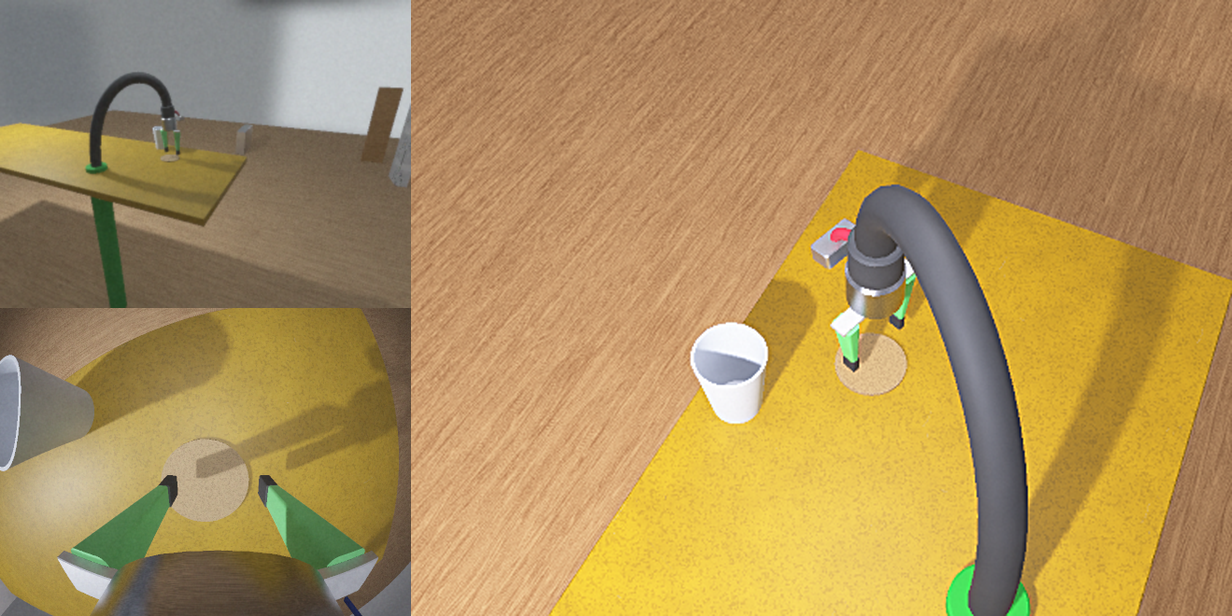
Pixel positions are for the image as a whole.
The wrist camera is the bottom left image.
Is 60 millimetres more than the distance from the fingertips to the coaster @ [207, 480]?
Yes
